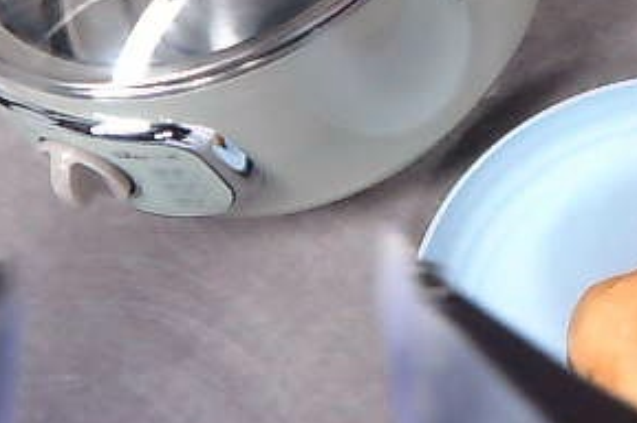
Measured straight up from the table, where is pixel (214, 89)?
128 millimetres
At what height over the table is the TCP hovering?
270 millimetres
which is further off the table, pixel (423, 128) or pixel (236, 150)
pixel (236, 150)
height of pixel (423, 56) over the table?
85 millimetres
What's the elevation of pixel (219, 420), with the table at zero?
0 millimetres
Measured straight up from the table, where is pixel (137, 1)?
37 millimetres
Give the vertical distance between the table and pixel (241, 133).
101 millimetres
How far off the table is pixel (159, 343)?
0 millimetres
